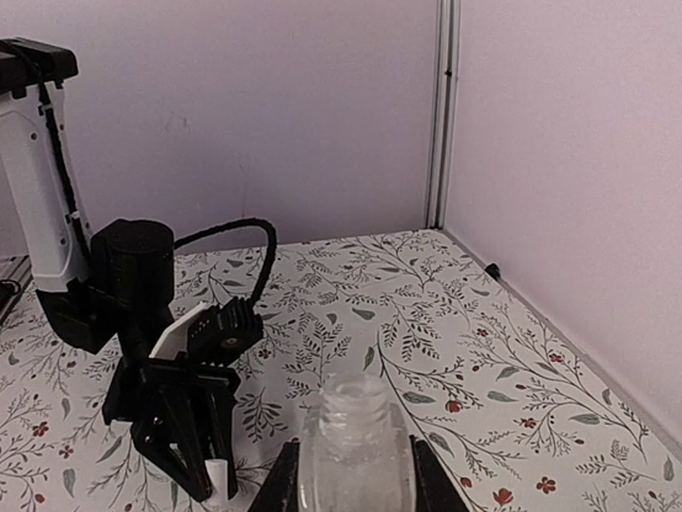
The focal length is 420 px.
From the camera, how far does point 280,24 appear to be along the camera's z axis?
1.911 ft

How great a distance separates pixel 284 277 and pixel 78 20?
1.723 ft

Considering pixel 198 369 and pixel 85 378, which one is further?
pixel 85 378

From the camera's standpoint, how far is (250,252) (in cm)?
64.6

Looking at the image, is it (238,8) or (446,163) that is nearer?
(238,8)

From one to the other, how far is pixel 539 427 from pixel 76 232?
447 millimetres

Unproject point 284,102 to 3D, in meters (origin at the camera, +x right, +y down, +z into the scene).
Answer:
(-0.091, -0.246, 0.642)

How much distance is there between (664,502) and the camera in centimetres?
23.5

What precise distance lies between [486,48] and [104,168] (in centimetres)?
64.3

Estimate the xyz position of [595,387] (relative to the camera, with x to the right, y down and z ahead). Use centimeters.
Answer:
(26.6, 14.0, 37.1)

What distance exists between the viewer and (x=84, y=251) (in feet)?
1.054

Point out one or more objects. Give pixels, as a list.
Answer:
- clear glass bottle (356, 469)

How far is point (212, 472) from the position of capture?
0.781 feet

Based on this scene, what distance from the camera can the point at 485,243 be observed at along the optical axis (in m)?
0.649

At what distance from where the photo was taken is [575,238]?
1.482 ft

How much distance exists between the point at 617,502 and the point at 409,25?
0.711 meters

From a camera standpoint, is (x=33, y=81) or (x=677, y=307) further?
(x=677, y=307)

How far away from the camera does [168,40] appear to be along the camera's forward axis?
0.551 m
